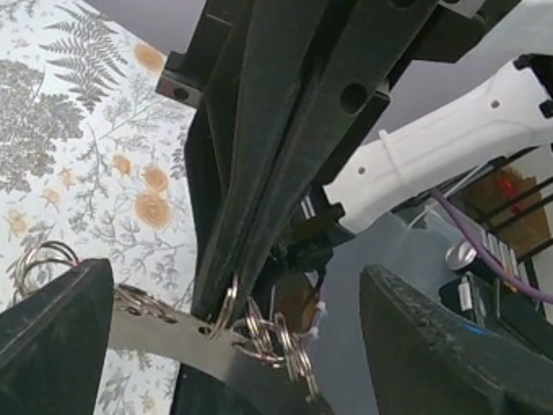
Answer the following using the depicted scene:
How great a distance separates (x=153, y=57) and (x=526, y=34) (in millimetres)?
484

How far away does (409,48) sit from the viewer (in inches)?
8.57

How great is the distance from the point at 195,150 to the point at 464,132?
1.129 ft

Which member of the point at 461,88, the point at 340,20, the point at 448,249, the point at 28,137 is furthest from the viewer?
the point at 448,249

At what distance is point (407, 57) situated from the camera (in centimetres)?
22.0

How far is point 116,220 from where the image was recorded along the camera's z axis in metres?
0.594

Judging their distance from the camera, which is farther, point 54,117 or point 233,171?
point 54,117

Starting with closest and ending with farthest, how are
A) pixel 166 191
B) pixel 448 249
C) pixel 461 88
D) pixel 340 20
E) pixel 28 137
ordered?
pixel 340 20, pixel 28 137, pixel 166 191, pixel 461 88, pixel 448 249

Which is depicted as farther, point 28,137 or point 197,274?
point 28,137

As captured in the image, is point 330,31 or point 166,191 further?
point 166,191

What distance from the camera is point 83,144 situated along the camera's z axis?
61.6cm

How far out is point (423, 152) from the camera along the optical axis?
21.07 inches

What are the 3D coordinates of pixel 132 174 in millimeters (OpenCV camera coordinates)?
(-145, -33, 637)

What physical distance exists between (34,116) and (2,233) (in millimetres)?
136

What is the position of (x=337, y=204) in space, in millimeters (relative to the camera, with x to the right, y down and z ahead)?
(52, -3, 555)

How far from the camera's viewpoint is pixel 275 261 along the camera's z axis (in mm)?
615

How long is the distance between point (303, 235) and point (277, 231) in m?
0.372

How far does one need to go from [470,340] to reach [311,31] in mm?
115

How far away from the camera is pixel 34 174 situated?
0.559 metres

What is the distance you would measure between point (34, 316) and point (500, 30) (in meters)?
0.326

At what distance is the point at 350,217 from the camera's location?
0.559m

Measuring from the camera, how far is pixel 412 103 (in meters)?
0.829

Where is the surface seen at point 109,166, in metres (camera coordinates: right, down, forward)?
(-0.165, -0.040, 0.622)
